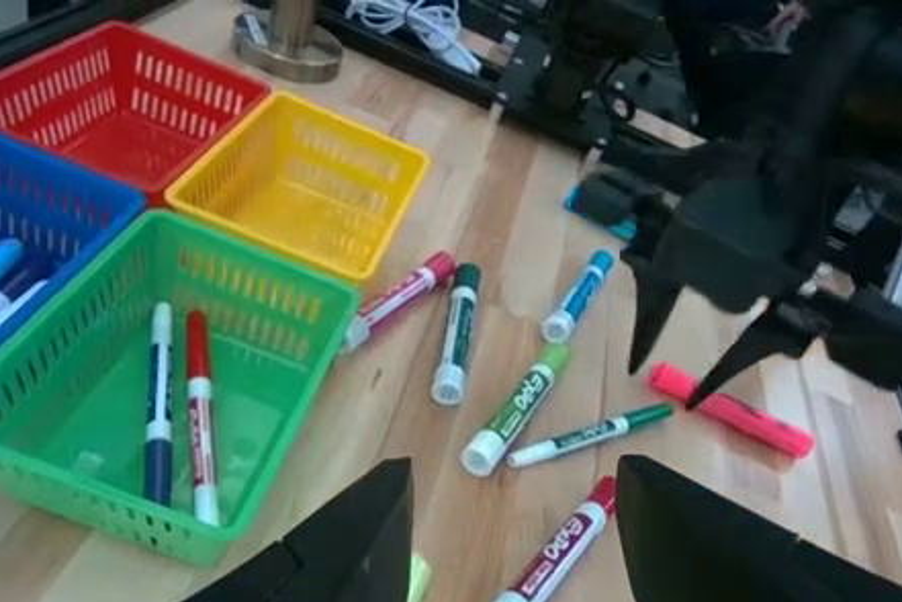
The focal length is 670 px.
Turn this photo upside down. Is the gripper then to the left or right of the red cap @ (x=199, y=340)?
=> left
Which way does the red cap @ (x=199, y=340) travel if it's shoved outward, away from the photo's middle, left or right?
=> left
